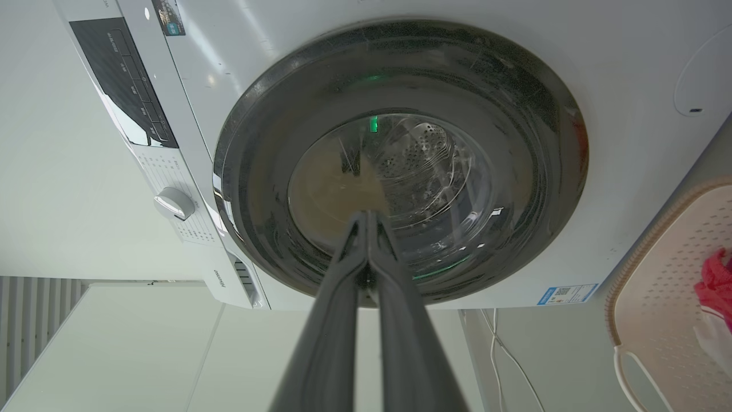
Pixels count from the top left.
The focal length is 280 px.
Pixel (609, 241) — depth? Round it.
About 20 in.

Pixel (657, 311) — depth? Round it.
About 16 in.

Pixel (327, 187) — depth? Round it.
About 17 in.

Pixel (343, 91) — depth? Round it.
About 11 in.

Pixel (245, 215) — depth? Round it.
About 15 in.

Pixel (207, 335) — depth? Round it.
About 58 in.

